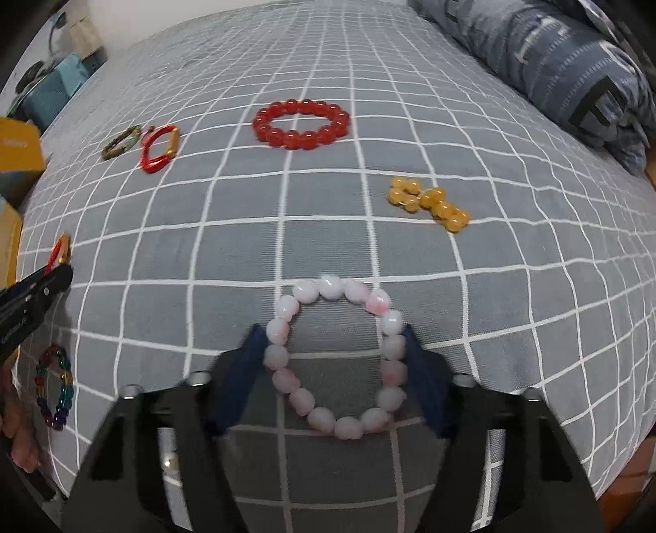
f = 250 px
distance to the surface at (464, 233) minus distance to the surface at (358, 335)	0.025 meters
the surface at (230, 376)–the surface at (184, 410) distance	0.022 meters
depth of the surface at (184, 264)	0.124 meters
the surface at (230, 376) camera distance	0.075 meters
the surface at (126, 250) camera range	0.126 meters
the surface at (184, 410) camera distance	0.056 meters
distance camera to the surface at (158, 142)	0.178 meters
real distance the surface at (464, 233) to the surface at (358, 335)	0.089 meters
